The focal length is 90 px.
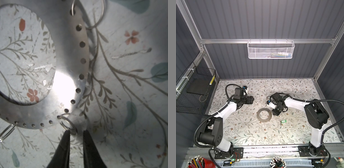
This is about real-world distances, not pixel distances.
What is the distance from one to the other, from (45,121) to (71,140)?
0.035 metres

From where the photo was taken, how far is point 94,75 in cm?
8.4

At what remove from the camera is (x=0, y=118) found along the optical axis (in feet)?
0.351

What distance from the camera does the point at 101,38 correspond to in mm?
76

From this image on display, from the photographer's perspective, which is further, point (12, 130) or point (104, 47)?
point (12, 130)

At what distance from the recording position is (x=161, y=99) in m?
0.084

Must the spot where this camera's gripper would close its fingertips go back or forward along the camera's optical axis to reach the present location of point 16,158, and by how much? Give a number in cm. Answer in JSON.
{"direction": "forward", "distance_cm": 2.4}

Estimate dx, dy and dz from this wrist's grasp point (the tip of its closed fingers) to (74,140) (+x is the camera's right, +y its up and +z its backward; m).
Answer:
(-0.002, -0.009, -0.008)

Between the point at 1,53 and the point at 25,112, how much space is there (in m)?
0.061

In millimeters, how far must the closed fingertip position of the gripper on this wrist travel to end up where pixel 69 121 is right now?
13

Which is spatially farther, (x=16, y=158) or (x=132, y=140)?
(x=16, y=158)

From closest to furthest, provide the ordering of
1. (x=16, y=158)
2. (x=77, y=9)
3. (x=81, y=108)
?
(x=77, y=9) < (x=81, y=108) < (x=16, y=158)

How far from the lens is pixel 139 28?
7.3 cm

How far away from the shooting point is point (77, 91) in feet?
0.285

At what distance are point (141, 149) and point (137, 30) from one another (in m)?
0.101

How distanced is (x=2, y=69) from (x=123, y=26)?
4.66 inches

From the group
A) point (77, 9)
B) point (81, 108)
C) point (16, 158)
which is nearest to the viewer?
point (77, 9)

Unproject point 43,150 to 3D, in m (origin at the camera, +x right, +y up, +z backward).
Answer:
(-0.048, -0.074, -0.111)

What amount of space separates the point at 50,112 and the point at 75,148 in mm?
49

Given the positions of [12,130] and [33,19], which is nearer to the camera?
[33,19]

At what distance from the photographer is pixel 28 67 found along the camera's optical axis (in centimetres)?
8.8

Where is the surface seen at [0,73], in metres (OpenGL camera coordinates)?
(-0.088, 0.010, -0.093)

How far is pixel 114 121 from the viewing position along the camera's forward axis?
9.3cm

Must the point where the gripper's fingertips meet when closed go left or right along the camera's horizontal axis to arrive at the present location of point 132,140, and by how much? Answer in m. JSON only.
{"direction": "right", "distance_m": 0.055}

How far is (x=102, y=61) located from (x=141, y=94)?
4.2cm

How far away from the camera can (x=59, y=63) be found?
0.084 m

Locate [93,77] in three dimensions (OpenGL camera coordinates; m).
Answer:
(0.008, 0.006, -0.085)
